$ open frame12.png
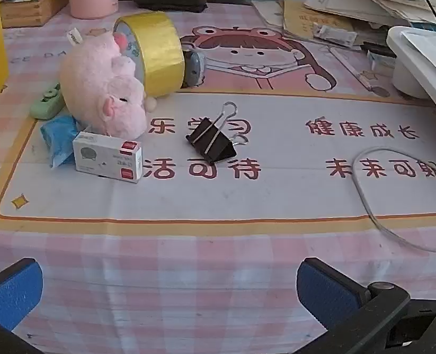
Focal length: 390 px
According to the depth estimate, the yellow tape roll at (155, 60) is 36 cm from the camera.
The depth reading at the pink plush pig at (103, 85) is 32 cm.
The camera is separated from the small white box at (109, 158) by 30 cm.
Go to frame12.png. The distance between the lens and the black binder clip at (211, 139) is 34 cm.
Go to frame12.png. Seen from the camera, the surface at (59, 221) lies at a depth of 27 cm.
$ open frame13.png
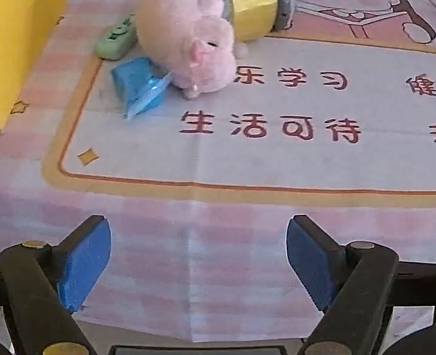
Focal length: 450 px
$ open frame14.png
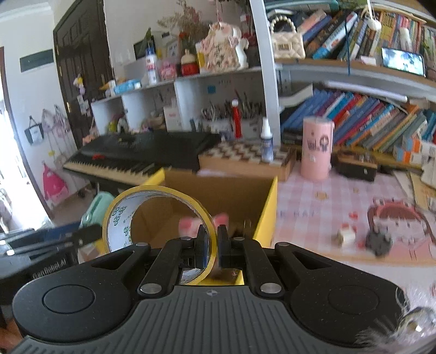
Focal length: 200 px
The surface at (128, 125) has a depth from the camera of 107 cm.
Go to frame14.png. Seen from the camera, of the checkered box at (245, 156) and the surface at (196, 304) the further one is the checkered box at (245, 156).
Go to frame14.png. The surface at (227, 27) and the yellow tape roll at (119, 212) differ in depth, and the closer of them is the yellow tape roll at (119, 212).
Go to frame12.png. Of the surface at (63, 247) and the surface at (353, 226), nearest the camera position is the surface at (63, 247).
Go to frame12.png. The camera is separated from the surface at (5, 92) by 40 cm.
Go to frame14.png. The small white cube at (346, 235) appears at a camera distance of 30 cm.
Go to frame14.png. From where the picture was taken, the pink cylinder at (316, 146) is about 46 cm away.
